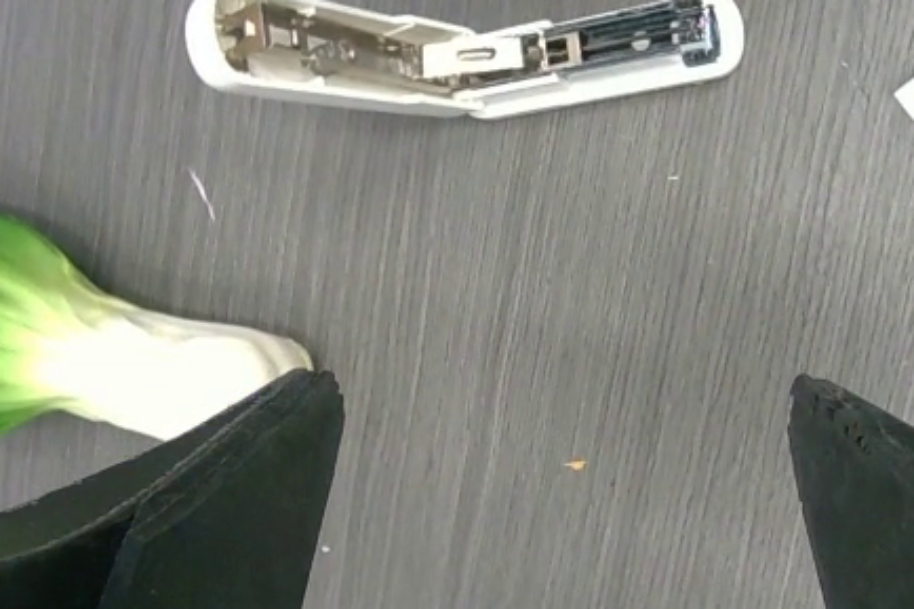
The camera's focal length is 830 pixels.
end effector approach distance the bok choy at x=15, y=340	10.5 cm
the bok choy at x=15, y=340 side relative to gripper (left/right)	left
